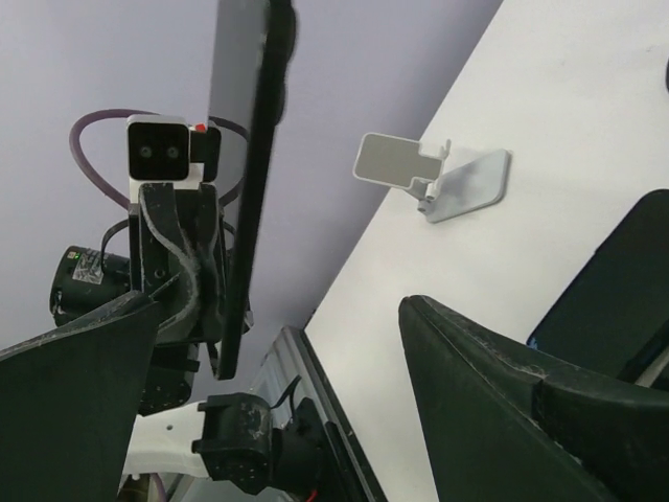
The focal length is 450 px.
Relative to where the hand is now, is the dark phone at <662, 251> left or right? right
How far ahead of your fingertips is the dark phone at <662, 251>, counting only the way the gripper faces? 10.4 centimeters
